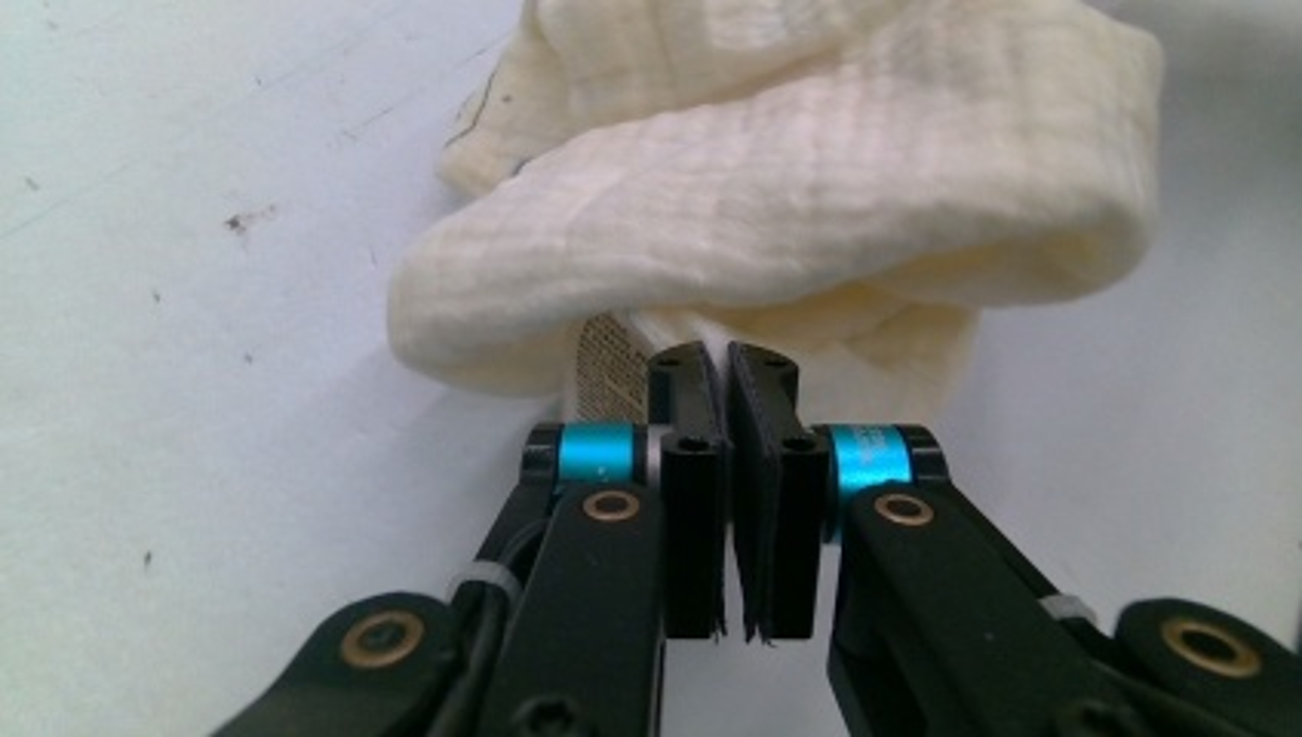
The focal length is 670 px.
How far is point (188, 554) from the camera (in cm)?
13.4
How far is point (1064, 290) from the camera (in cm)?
10.8
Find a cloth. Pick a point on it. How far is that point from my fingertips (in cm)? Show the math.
Where the fingertips would meet: pixel (708, 412), depth: about 11.4 cm
Cloth: pixel (806, 176), depth: about 9.9 cm
Ahead = object depth - fingertip depth = 9.9 - 11.4 = -1.5 cm
Right of the fingertips: about 1.3 cm
Down from the fingertips: about -3.6 cm
Total distance = sqrt(ahead^2 + right^2 + down^2) = sqrt((-1.5)^2 + 1.3^2 + (-3.6)^2) = 4.1 cm
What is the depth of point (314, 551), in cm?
13.6
